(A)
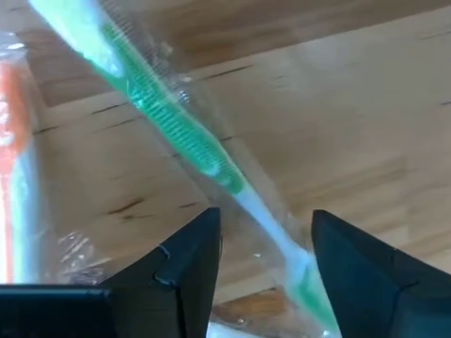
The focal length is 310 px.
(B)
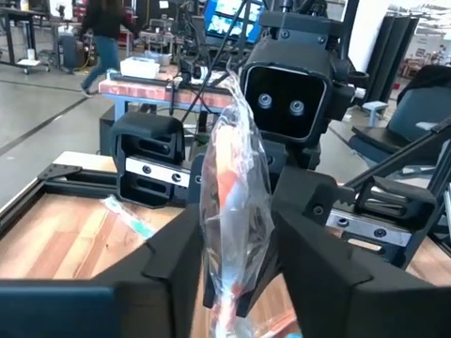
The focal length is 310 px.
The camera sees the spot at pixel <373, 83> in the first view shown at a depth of 10.1 centimeters.
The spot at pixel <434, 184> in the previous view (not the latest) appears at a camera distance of 11.8 centimeters.
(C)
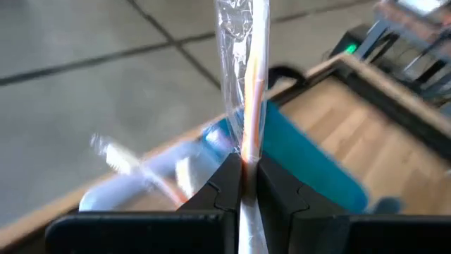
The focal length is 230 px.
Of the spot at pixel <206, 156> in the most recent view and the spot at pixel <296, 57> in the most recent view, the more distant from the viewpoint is the spot at pixel <296, 57> in the most recent view.
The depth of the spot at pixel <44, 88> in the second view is 441.5 centimeters.
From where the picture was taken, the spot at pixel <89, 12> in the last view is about 207.4 centimeters away.
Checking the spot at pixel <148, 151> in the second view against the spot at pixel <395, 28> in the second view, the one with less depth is the spot at pixel <148, 151> in the second view.
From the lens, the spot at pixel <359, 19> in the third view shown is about 386.3 centimeters away.
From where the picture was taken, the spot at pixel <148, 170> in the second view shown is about 19.2 centimeters away.
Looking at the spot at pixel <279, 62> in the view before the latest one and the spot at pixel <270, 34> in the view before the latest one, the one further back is the spot at pixel <270, 34> in the view before the latest one.
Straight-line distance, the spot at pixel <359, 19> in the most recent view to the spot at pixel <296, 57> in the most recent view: 232.9 centimeters.
